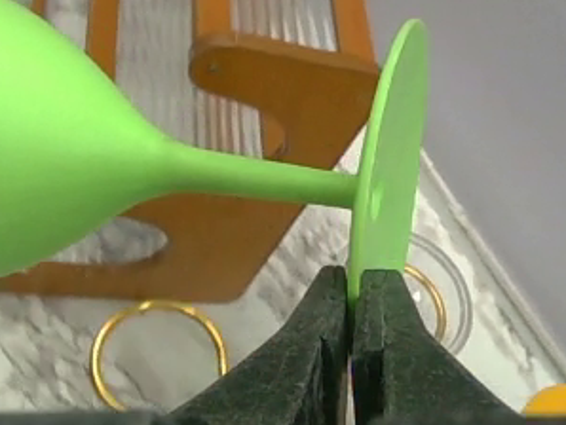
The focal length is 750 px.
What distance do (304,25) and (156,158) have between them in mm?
300

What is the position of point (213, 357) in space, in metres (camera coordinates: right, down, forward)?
(-0.054, 0.117, 0.622)

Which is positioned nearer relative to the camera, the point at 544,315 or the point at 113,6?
the point at 113,6

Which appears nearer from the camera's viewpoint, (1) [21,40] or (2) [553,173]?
(1) [21,40]

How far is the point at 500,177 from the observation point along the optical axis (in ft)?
2.47

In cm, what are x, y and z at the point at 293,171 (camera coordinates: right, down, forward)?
(0.3, -0.9, 16.5)

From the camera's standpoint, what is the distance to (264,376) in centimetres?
9.3

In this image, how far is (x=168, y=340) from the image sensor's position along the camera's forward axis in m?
0.62

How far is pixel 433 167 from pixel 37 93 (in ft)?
2.29

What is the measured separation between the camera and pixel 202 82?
15.67 inches

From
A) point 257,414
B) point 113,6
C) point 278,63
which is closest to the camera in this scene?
point 257,414

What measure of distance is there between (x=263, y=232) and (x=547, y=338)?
0.38m

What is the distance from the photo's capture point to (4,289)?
0.59 metres

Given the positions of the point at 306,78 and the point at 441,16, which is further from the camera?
the point at 441,16

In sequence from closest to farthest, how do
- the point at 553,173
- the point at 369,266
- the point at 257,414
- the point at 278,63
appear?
the point at 257,414 → the point at 369,266 → the point at 278,63 → the point at 553,173

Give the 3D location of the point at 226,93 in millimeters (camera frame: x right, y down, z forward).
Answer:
(-29, -64, 406)

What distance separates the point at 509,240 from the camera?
77.0 cm

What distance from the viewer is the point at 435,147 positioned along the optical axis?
0.81 metres

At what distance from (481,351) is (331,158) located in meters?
0.34

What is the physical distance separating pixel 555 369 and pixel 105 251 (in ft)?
1.47

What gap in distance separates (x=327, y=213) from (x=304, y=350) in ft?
2.09

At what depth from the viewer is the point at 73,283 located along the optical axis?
588 mm

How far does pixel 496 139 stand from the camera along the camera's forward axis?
0.74m
